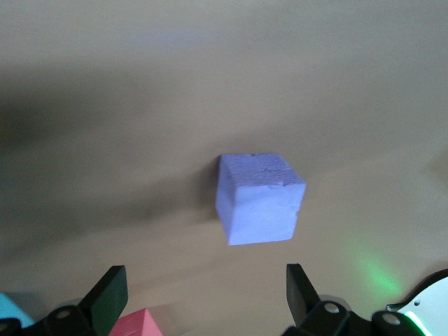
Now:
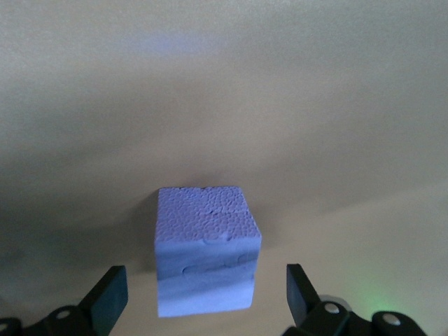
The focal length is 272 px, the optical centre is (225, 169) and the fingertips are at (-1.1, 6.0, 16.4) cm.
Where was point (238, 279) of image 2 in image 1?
[286, 216]
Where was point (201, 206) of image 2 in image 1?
[257, 166]
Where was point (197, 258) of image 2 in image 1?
[262, 199]
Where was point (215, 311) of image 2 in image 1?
[267, 241]
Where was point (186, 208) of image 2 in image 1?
[247, 167]
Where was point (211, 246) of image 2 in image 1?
[272, 190]
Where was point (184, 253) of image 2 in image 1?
[255, 195]
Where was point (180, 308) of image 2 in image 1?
[244, 238]
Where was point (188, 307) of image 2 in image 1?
[250, 238]
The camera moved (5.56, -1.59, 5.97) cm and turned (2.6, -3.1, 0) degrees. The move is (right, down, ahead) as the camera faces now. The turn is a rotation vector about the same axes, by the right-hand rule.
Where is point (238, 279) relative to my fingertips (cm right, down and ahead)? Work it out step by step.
Match in image 1: (286, 216)
Lens distortion: small
With the camera's turn undone = (286, 216) rotated by (-2.6, 3.1, 0) degrees = (302, 230)
Shift in x = 302 - 238 = 64 px
Pixels from centre = 302 - 225 = 77 px
Depth = (focal length * move right - pixels from centre * move ahead) / shift = (272 * 5.56 - 77 * 5.97) / 64 = (1512.32 - 459.69) / 64 = 1052.63 / 64 = 16.4 cm
Right of the camera = (x - centre x) * depth / focal length = (238 - 225) * 16.4 / 272 = 0.8 cm
Down from the camera = (y - centre y) * depth / focal length = (279 - 169) * 16.4 / 272 = 6.6 cm
Offset = (right, down, depth) - fingertips = (0.8, 6.6, 16.4) - (-1.1, 6.0, 16.4) = (1.9, 0.6, 0.0) cm
If I closed now, would that point be between the fingertips? yes
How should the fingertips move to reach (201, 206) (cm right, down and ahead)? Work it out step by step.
Match in image 1: (257, 166)
Lens distortion: small
With the camera's turn undone = (257, 166) rotated by (-2.6, 3.1, 0) degrees = (272, 178)
Shift in x = 272 - 201 = 71 px
Pixels from centre = 272 - 225 = 47 px
Depth = (focal length * move right - pixels from centre * move ahead) / shift = (272 * 5.56 - 47 * 5.97) / 71 = (1512.32 - 280.59) / 71 = 1231.73 / 71 = 17.3 cm
Right of the camera = (x - centre x) * depth / focal length = (201 - 225) * 17.3 / 272 = -1.5 cm
Down from the camera = (y - centre y) * depth / focal length = (206 - 169) * 17.3 / 272 = 2.4 cm
Offset = (right, down, depth) - fingertips = (-1.5, 2.4, 17.3) - (-1.1, 6.0, 16.4) = (-0.4, -3.6, 0.9) cm
If I closed now, would that point be between the fingertips? no
